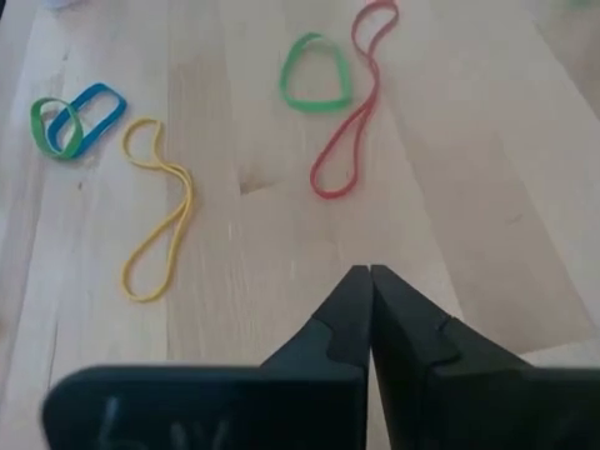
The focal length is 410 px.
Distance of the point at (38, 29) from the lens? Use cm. 38.7 centimetres
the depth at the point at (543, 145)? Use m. 0.190 metres
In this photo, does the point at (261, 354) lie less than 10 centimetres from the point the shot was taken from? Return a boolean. False
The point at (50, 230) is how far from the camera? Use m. 0.262 metres
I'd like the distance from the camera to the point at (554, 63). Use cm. 20.9 centimetres
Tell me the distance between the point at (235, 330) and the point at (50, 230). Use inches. 5.9 inches
